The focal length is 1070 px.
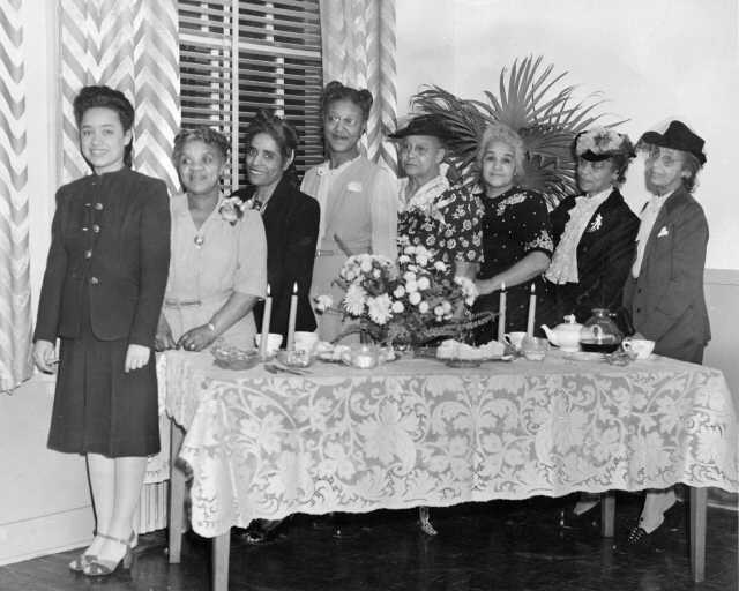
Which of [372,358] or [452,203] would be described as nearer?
[372,358]

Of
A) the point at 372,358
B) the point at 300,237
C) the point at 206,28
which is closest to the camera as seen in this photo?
the point at 372,358

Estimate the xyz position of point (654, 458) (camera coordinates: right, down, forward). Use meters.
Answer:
(1.04, 0.60, 3.92)

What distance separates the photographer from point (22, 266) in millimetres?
4152

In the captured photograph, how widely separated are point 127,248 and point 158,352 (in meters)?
0.45

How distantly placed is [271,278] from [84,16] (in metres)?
1.31

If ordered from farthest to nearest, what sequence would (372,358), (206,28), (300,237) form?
(206,28) → (300,237) → (372,358)

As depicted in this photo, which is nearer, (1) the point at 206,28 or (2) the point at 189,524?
(2) the point at 189,524

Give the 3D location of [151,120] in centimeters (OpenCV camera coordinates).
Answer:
(-93, -75, 458)

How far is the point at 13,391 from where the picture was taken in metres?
4.25

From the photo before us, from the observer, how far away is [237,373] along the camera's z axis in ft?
11.5

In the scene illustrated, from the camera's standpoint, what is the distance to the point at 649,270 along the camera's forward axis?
4.67m

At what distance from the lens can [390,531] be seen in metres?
4.66

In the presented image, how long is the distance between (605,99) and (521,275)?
71.2 inches

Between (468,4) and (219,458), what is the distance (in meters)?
3.83

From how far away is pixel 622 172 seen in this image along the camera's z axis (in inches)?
197

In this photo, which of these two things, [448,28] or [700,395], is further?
[448,28]

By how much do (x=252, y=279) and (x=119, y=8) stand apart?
132cm

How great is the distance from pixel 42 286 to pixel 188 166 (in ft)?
2.31

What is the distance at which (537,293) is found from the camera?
4824 millimetres

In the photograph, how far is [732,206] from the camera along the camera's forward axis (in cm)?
550

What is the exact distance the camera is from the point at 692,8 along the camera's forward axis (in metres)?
5.59

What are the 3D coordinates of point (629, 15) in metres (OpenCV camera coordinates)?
(1.41, -1.52, 5.81)
